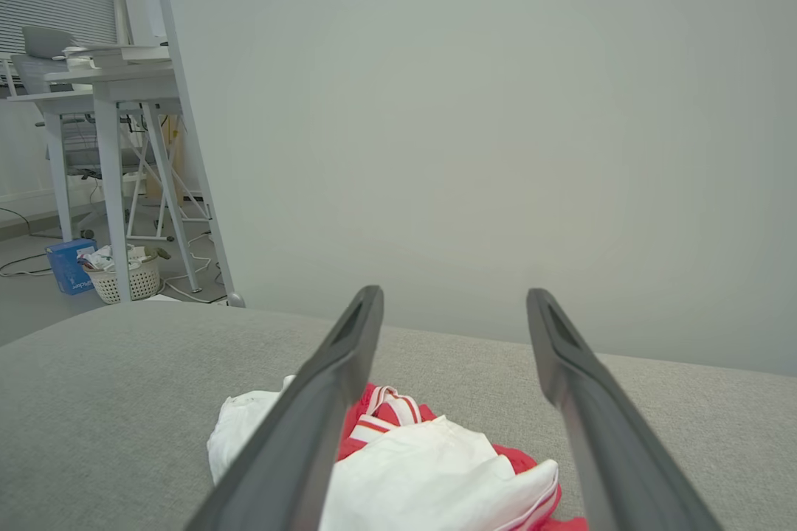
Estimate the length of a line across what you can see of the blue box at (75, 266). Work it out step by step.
Actual span: about 20.6 cm
Endpoints: (69, 241), (81, 291)
Span in the image = sqrt((81 - 69)^2 + (291 - 241)^2) = 51 px
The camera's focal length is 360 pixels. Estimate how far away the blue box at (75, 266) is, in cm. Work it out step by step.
Distance = focal length * actual span / span in the image = 360 * 20.6 / 51 = 145.4 cm
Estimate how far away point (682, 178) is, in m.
0.508
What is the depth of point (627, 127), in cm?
50.5
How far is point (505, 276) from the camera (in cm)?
63.2
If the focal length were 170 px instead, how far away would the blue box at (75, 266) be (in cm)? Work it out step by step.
Distance = focal length * actual span / span in the image = 170 * 20.6 / 51 = 68.7 cm
